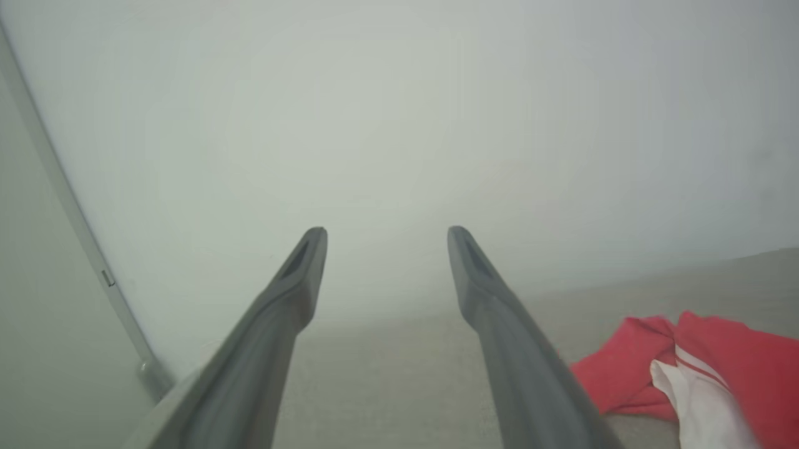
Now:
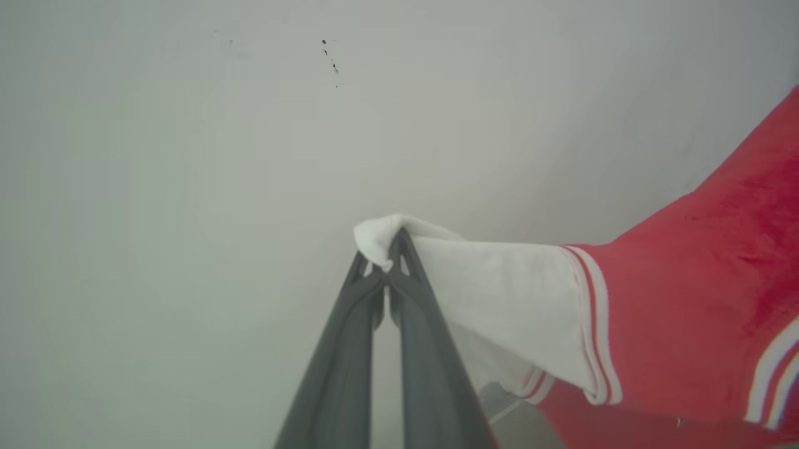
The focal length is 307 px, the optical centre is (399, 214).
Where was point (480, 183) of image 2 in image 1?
[502, 95]
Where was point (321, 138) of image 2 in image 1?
[388, 39]
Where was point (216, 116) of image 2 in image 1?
[326, 14]
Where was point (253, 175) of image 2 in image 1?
[340, 57]
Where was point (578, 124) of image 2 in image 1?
[594, 60]
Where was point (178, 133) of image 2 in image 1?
[303, 21]
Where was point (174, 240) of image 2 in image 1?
[284, 91]
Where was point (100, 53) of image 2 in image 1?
out of view
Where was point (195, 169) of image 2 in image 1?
[307, 46]
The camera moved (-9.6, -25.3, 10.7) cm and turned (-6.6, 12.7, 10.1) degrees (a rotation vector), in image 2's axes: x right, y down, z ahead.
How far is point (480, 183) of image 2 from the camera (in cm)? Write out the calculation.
Same point in image 1: (502, 95)
Lens distortion: small
With the camera's turn undone = (502, 95) rotated by (6.6, -12.7, -10.1) degrees = (409, 47)
Parallax in y = 47 - 183 = -136 px
Pixels from centre = 47 - 214 = -167 px
Depth = (focal length * move down - pixels from centre * move ahead) / parallax = (307 * (-25.3) - (-167) * 10.7) / (-136) = (-7767.1 - (-1786.9)) / (-136) = -5980.2 / (-136) = 44.0 cm
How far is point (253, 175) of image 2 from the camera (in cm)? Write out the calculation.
Same point in image 1: (340, 57)
Lens distortion: small
With the camera's turn undone = (340, 57) rotated by (6.6, -12.7, -10.1) degrees = (222, 15)
Parallax in y = 15 - 175 = -160 px
Pixels from centre = 15 - 214 = -199 px
Depth = (focal length * move down - pixels from centre * move ahead) / parallax = (307 * (-25.3) - (-199) * 10.7) / (-160) = (-7767.1 - (-2129.3)) / (-160) = -5637.8 / (-160) = 35.2 cm
